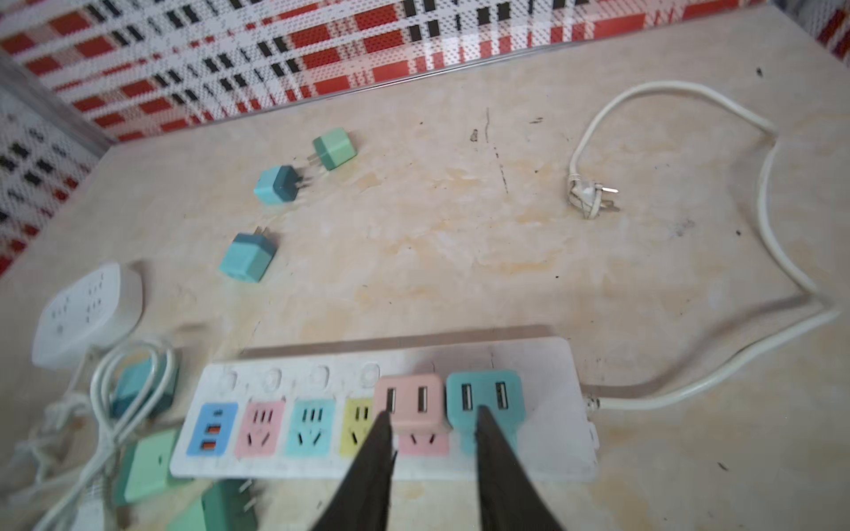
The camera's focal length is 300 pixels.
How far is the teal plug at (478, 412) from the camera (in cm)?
15.6
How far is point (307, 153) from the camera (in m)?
0.436
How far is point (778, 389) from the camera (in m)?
0.189
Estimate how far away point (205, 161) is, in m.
0.492
